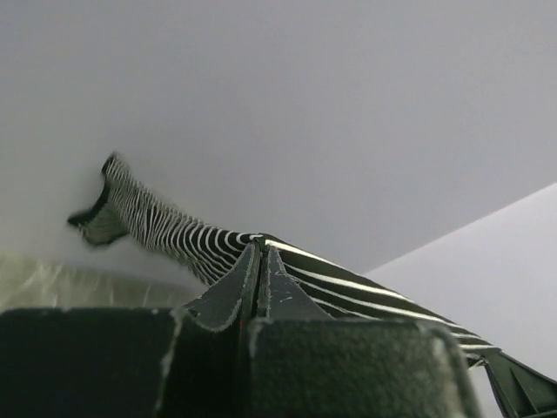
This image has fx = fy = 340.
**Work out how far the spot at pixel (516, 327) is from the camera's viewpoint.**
~28.6 inches

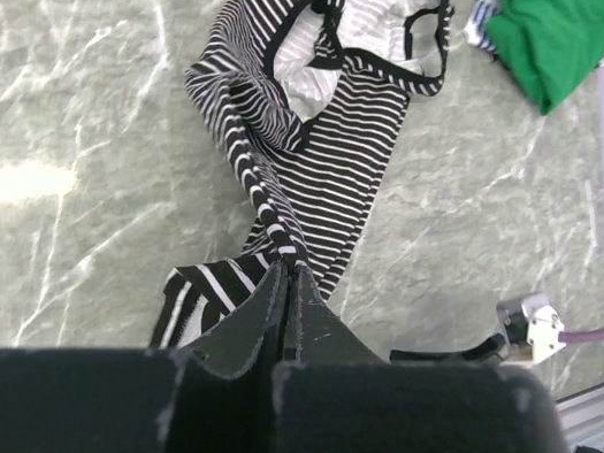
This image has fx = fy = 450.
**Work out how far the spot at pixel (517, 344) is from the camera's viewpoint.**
~12.8 inches

